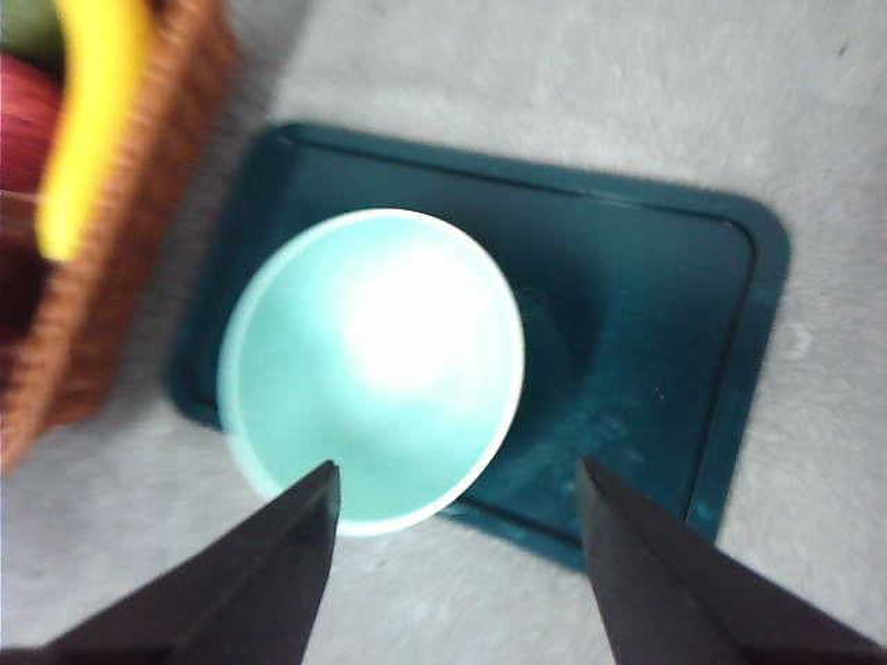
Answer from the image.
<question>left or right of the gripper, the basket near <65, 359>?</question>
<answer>Easy: left.</answer>
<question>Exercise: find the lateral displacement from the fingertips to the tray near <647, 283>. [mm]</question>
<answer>I'd say 80 millimeters to the right.</answer>
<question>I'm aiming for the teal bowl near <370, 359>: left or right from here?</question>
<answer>Pretty sure it's left.</answer>
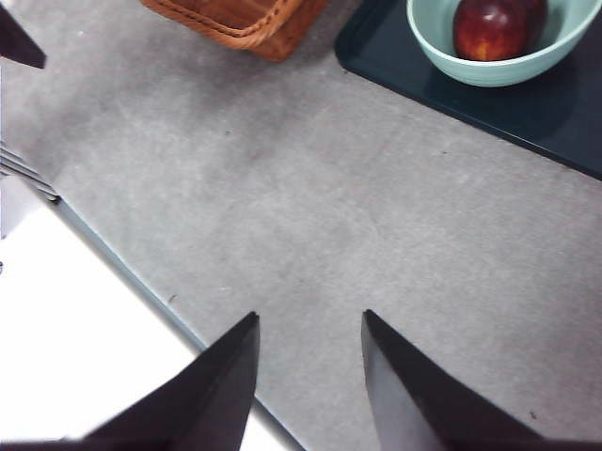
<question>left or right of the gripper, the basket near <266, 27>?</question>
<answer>Easy: left.</answer>
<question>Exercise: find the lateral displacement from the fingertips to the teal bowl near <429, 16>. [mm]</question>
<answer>I'd say 88 millimeters to the right.</answer>
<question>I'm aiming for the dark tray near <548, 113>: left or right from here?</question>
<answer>Pretty sure it's right.</answer>
